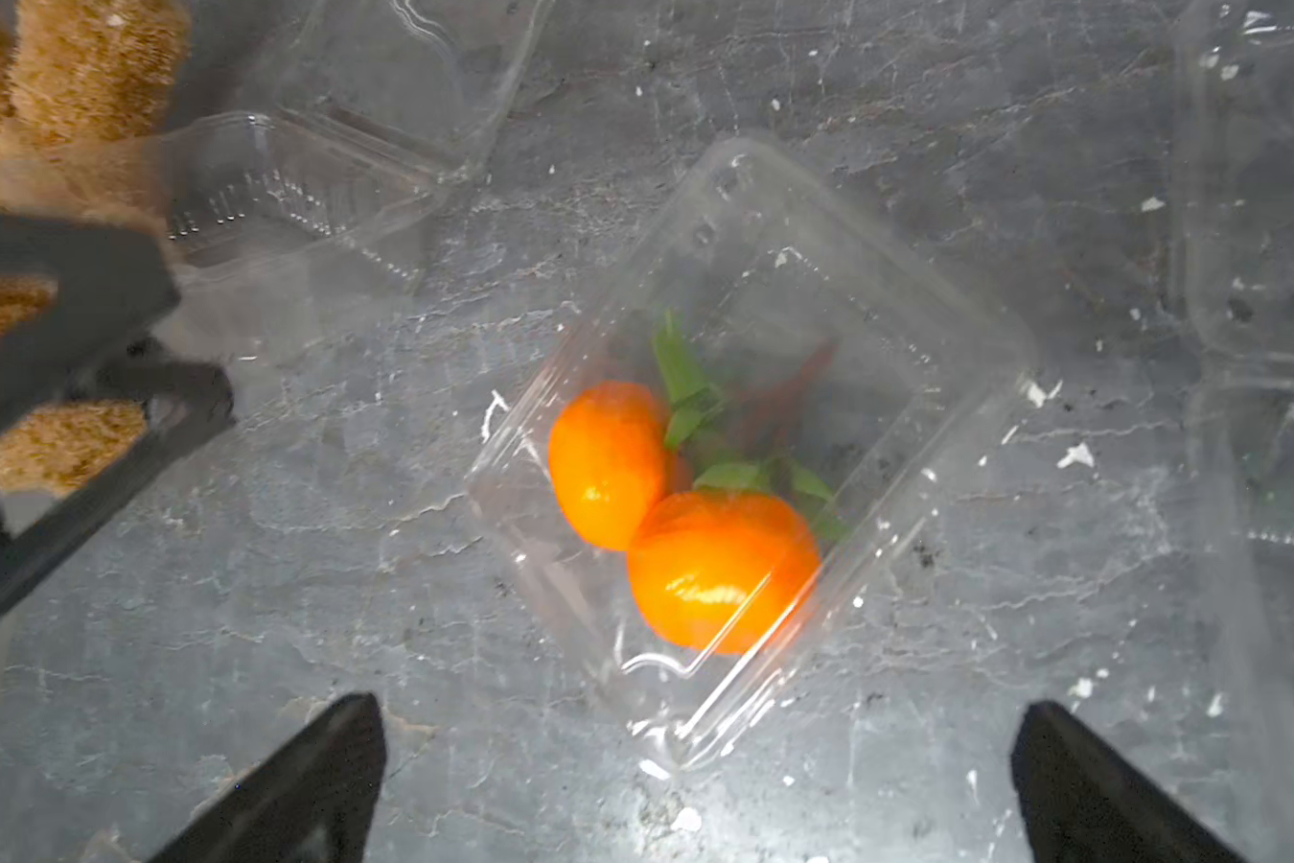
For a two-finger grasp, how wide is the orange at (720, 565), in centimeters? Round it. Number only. 5
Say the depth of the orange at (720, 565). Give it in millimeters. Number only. 197
